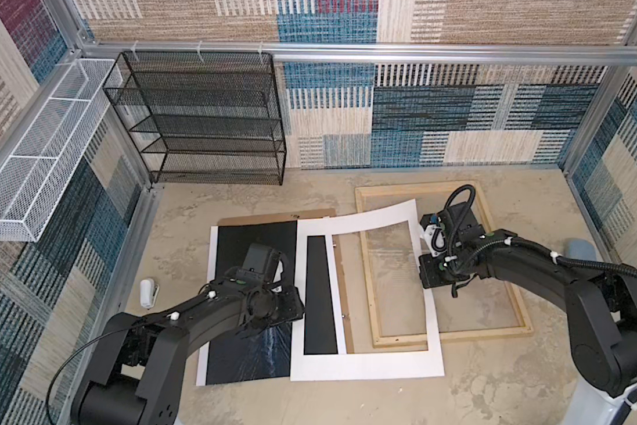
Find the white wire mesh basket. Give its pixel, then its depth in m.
(17, 204), 0.714 m
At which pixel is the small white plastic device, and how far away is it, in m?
(148, 290), 0.964 m
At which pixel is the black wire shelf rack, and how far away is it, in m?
(194, 117), 1.129 m
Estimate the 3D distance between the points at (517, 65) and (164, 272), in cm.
96.7
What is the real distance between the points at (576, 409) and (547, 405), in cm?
26.6
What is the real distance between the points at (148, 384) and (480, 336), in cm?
66.5
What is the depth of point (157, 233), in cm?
111.1
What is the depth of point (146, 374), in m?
0.465
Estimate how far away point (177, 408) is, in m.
0.500
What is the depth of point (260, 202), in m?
1.171
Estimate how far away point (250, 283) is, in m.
0.710
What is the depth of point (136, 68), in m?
0.968
